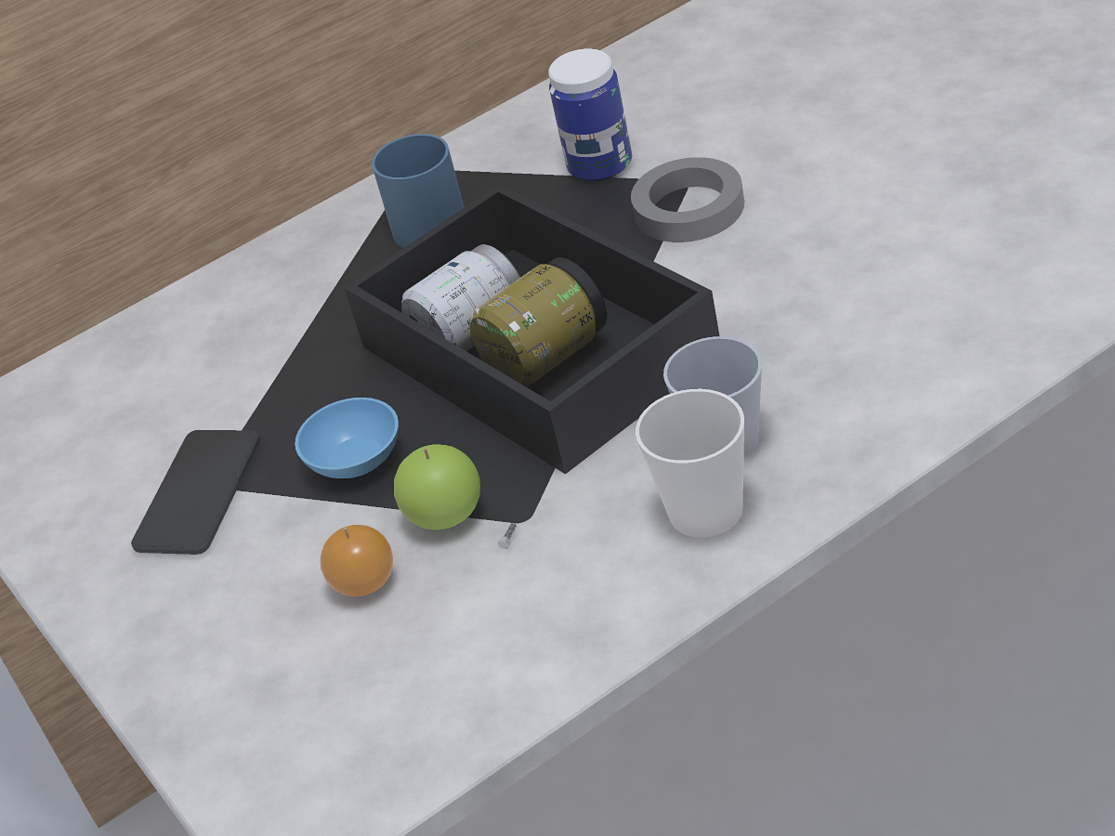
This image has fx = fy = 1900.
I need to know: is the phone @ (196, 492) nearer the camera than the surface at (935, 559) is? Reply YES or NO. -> YES
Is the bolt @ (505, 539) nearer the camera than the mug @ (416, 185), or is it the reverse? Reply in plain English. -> The bolt, it seems.
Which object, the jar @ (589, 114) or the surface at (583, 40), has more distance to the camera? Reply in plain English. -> That's the surface at (583, 40).
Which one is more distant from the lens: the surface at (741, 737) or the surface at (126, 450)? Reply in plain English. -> The surface at (741, 737) is further.
